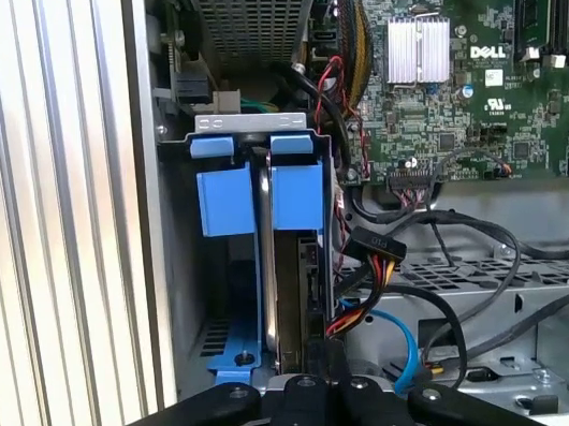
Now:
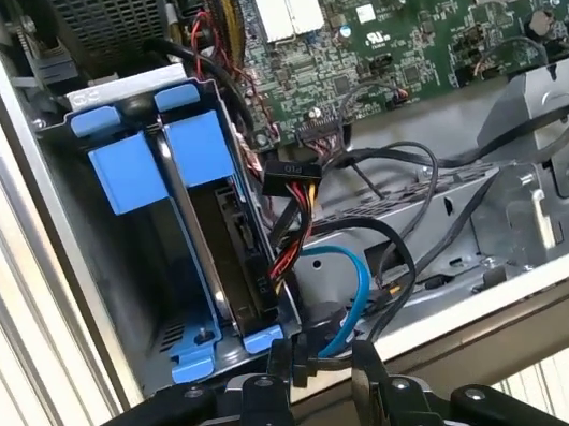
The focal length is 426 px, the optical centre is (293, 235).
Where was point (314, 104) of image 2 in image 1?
[413, 154]
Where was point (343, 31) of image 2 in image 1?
[465, 90]
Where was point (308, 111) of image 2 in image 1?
[406, 159]
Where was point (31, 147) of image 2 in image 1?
[151, 156]
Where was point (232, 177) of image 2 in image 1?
[319, 231]
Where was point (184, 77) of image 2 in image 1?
[303, 126]
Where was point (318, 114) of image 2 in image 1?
[414, 164]
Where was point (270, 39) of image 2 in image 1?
[390, 80]
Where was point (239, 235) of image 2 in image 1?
[308, 285]
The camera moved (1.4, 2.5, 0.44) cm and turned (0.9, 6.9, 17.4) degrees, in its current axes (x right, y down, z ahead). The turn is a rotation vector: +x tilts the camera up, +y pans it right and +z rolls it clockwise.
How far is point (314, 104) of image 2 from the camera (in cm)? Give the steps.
In image 1: (413, 154)
Lens distortion: small
With the camera's turn undone = (413, 154) rotated by (-0.9, -6.9, -17.4) degrees = (332, 139)
Parallax in y = 139 - 104 = 35 px
Pixels from centre = 139 - 235 = -96 px
Depth = (focal length * move down - pixels from centre * move ahead) / parallax = (426 * 2.5 - (-96) * 0.44) / 35 = (1065 - (-42.24)) / 35 = 1107.24 / 35 = 31.6 cm
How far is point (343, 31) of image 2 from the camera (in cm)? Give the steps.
In image 1: (465, 90)
Lens distortion: small
With the camera's turn undone = (465, 90) rotated by (-0.9, -6.9, -17.4) degrees = (360, 67)
Parallax in y = 67 - 31 = 36 px
Pixels from centre = 67 - 235 = -168 px
Depth = (focal length * move down - pixels from centre * move ahead) / parallax = (426 * 2.5 - (-168) * 0.44) / 36 = (1065 - (-73.92)) / 36 = 1138.92 / 36 = 31.6 cm
